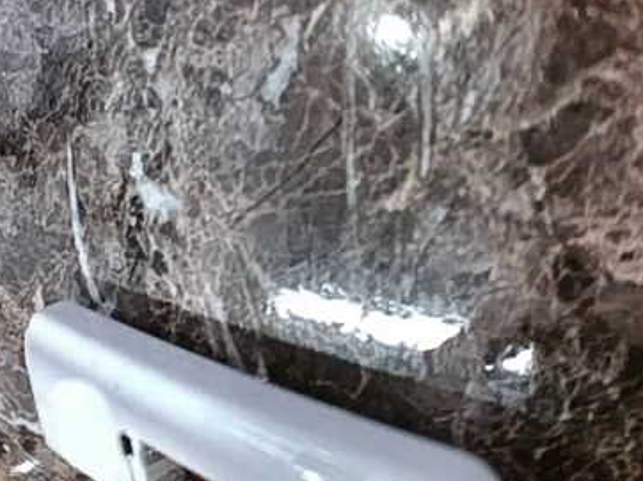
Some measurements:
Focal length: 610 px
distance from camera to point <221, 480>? 10 centimetres
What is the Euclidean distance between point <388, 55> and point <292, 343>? 6 centimetres
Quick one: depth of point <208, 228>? 12 centimetres
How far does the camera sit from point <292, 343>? 12 centimetres
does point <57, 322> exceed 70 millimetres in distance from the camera yes
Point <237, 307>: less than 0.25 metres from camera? yes
